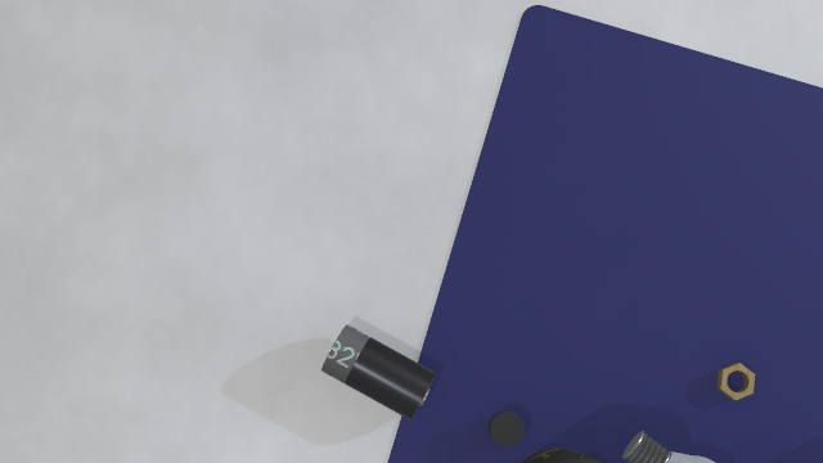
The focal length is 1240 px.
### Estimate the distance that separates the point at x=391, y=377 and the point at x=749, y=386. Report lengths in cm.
17.6

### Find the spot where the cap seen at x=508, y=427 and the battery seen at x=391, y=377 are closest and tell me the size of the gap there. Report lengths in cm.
3.3

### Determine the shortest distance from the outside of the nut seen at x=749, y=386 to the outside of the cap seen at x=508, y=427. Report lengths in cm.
9.9

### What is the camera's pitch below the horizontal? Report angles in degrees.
84

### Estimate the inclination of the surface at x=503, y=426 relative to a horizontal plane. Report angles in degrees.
0

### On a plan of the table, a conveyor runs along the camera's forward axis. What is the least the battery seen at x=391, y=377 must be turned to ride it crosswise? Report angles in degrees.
29

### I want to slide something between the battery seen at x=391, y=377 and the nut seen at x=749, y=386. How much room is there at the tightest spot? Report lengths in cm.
14.0

